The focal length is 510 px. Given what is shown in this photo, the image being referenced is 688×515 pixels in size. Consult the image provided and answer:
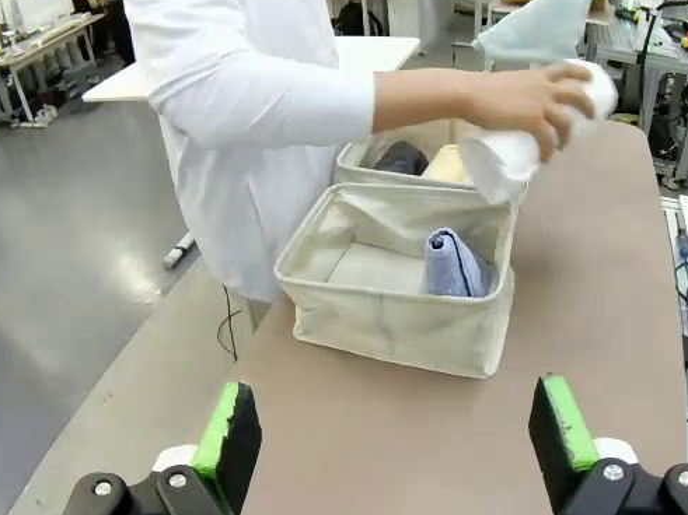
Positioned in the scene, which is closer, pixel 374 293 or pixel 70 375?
pixel 374 293

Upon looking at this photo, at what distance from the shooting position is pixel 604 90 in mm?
486

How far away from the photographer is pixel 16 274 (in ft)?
7.749

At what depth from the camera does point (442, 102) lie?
495mm

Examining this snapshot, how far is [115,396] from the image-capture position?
5.571ft

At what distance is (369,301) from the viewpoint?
22.94 inches

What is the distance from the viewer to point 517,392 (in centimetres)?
58.5

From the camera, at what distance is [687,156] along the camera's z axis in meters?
2.136

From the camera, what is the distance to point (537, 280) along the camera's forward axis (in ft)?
2.373

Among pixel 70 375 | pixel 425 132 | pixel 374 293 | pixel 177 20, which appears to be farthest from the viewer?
pixel 70 375

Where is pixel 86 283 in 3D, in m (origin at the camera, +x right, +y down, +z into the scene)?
(-1.242, 0.124, 2.233)

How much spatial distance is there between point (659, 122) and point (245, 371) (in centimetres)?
253.6

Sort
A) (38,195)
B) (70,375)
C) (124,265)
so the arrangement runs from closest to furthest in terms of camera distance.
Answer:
(70,375), (124,265), (38,195)

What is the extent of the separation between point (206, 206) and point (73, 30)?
14.259 feet

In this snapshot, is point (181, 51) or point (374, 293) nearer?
point (181, 51)

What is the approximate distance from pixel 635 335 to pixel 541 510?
0.296 m

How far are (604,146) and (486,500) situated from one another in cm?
83.3

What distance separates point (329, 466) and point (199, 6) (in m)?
0.530

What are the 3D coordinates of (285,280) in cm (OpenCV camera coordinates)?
(-7.1, 2.8, 61.2)

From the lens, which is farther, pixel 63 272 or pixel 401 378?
pixel 63 272

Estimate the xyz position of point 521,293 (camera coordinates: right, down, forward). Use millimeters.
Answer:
(258, 52, 708)

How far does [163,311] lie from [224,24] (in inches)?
67.11

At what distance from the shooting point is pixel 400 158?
868 millimetres
